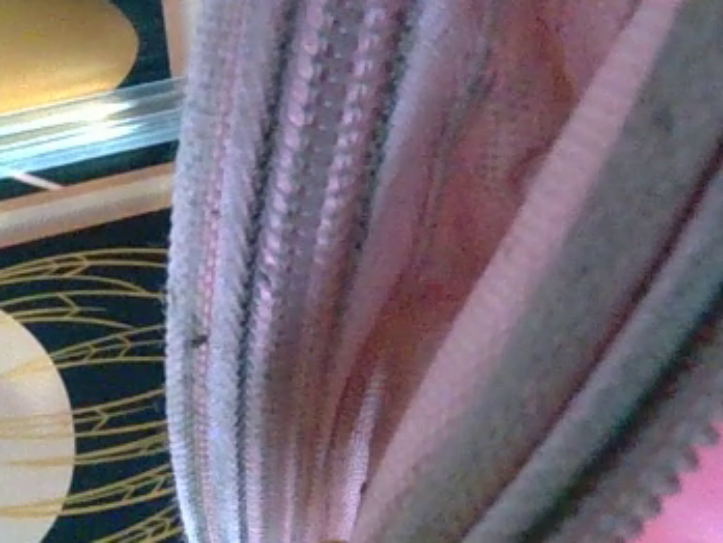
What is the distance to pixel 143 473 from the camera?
2.152 feet

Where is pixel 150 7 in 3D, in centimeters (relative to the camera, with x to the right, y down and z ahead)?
(-17.3, -21.6, 66.8)

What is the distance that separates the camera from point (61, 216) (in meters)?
0.731

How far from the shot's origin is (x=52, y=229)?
0.726 metres

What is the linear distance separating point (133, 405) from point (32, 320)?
116 mm

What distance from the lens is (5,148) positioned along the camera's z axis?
2.398ft

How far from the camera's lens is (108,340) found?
2.277ft

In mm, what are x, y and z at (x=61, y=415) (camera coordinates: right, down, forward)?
(-246, 118, 666)

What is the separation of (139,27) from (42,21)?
3.09 inches

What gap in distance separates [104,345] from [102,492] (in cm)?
12.3

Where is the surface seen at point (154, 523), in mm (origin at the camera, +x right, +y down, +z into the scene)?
(-164, 199, 643)

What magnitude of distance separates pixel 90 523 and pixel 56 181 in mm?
307

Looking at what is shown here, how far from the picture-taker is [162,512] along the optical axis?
0.646 metres

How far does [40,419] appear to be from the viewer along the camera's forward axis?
66.3 centimetres

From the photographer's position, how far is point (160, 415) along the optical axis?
67.5cm

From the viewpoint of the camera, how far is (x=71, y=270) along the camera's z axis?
28.07 inches
